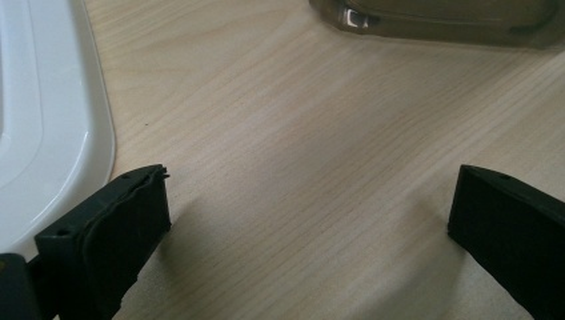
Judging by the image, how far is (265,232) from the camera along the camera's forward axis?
0.098 m

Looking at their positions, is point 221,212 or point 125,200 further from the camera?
point 221,212

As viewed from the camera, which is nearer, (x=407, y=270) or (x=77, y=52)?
(x=407, y=270)

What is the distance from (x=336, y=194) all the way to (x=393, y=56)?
0.070 metres

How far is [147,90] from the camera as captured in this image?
0.124m

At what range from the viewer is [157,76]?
0.415 ft

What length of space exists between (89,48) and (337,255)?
13.7cm

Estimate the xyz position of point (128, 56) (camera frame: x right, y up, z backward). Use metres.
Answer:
(-0.071, 0.047, -0.132)

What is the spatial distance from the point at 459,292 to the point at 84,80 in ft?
0.504

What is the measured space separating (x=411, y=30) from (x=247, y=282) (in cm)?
12.8

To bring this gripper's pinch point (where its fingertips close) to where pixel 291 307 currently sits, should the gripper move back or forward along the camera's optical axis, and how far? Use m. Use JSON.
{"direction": "back", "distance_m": 0.025}

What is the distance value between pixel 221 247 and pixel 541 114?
0.440ft

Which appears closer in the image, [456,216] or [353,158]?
[456,216]

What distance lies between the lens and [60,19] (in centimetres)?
12.9

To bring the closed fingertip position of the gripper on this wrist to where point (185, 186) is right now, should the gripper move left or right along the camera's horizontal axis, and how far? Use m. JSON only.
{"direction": "left", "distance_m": 0.045}

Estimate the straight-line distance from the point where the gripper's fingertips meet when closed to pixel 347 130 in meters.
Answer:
0.025

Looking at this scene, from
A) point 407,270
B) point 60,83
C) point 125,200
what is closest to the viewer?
point 125,200

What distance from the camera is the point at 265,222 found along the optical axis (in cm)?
10.0

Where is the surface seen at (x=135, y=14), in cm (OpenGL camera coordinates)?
(-7.3, 7.3, -14.3)

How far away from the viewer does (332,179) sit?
4.16 inches

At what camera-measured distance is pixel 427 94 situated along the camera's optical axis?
0.120 meters

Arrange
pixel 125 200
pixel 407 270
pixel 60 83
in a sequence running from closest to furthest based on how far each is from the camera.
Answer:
pixel 125 200 < pixel 407 270 < pixel 60 83

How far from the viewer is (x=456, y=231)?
3.52 inches

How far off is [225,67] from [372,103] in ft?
0.214

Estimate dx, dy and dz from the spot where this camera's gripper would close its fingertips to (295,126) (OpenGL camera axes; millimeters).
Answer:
(-5, 21, -1)

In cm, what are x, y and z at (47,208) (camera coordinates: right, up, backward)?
(-7.3, -1.5, -8.9)

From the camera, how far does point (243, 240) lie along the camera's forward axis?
3.83 inches
